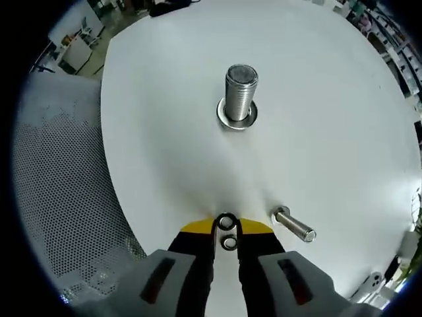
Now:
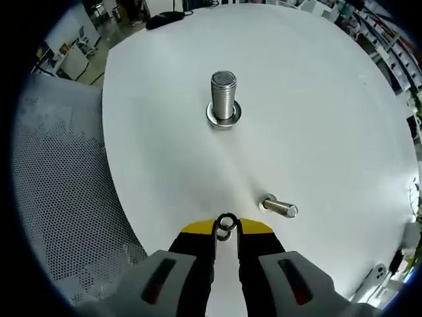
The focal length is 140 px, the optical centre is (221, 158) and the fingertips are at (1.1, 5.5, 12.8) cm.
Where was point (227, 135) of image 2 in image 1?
[239, 138]
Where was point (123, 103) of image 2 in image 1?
[124, 97]
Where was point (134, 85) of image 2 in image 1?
[136, 78]
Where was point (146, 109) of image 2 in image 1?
[148, 104]
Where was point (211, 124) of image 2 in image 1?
[222, 125]
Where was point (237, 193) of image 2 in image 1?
[246, 200]
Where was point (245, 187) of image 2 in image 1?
[257, 197]
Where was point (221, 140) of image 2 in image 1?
[232, 142]
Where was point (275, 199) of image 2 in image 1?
[289, 212]
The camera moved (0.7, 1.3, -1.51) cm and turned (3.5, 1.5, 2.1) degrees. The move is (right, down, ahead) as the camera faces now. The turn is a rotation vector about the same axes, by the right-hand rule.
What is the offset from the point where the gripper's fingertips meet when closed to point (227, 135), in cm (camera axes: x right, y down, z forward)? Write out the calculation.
Match in image 1: (239, 138)
Lens distortion: small
Without the rotation = (239, 138) rotated by (-3.5, -1.5, -2.1) degrees = (235, 146)
Shift in y = 146 - 135 = 11 px
Pixels from centre = 146 - 158 = -12 px
Depth = (focal length × move down - pixels from centre × move ahead) / shift = (140 × 1.3 - (-12) × (-1.51)) / 11 = (182 - 18.12) / 11 = 163.88 / 11 = 14.9 cm
Right of the camera = (x - centre x) × depth / focal length = (227 - 221) × 14.9 / 140 = 0.6 cm
Down from the camera = (y - centre y) × depth / focal length = (135 - 158) × 14.9 / 140 = -2.4 cm
From the fingertips = (right, down, depth) - fingertips = (0.6, -2.4, 14.9) - (1.1, 5.5, 12.8) = (-0.5, -7.9, 2.1) cm
Would closing now pinch that exact spot? no
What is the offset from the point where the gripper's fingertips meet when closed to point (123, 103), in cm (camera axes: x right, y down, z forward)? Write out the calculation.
Match in image 1: (124, 97)
Lens distortion: too large to triangulate
Estimated depth ≈ 16.7 cm
Right of the camera ≈ -15.3 cm
Down from the camera ≈ -8.7 cm
From the fingertips = (right, down, depth) - fingertips = (-15.3, -8.7, 16.7) - (1.1, 5.5, 12.8) = (-16.4, -14.2, 3.9) cm
Would closing now pinch that exact spot? no
